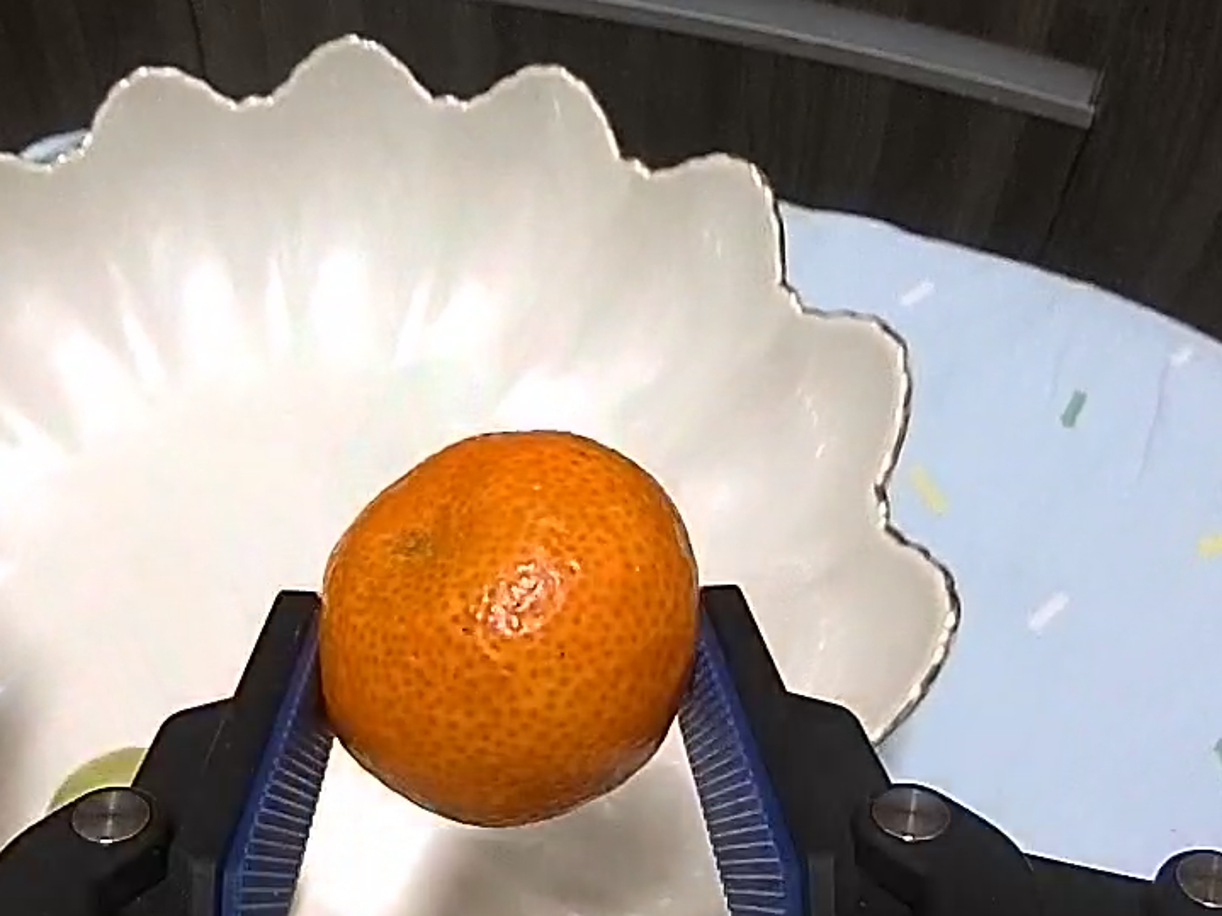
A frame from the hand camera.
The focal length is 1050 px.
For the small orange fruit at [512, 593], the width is 3.9 cm.
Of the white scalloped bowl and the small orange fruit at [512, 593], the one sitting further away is the white scalloped bowl.
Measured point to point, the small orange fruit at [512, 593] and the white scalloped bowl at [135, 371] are 22.1 cm apart.
